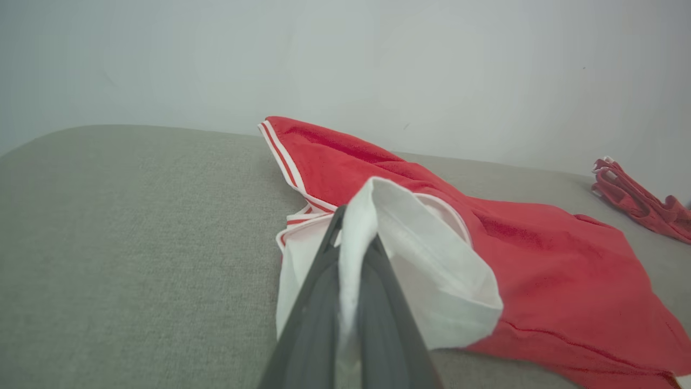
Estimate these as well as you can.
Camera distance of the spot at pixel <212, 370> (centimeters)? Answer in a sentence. The distance from the camera to the spot at pixel <212, 370> is 14.1 centimeters.
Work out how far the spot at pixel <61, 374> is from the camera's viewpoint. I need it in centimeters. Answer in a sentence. The estimated depth of the spot at pixel <61, 374> from the camera is 12.6 centimeters.
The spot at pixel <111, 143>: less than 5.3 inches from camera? No
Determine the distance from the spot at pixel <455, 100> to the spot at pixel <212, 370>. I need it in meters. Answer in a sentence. In the real scene, the spot at pixel <455, 100> and the spot at pixel <212, 370> are separated by 0.607 meters, point to point.
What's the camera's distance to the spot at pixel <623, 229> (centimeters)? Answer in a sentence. The distance from the camera to the spot at pixel <623, 229> is 35.0 centimeters.
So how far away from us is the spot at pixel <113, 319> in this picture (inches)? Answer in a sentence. Measured from the camera, the spot at pixel <113, 319> is 6.0 inches away.
